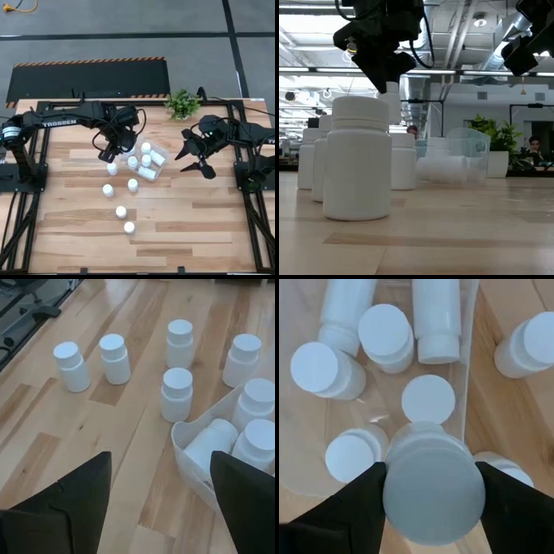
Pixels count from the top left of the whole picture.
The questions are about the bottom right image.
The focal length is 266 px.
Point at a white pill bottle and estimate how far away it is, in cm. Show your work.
Location: (432, 493)
Opposite edges: (385, 482), (483, 482)
Span in pixels = 483 − 385 = 98 px
Real span ≈ 3.3 cm
Distance = focal length × real span ÷ span in pixels = 266 × 3.3 ÷ 98 = 9.0 cm
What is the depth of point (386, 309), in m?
0.182
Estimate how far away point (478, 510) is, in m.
0.090
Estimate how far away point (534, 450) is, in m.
0.255
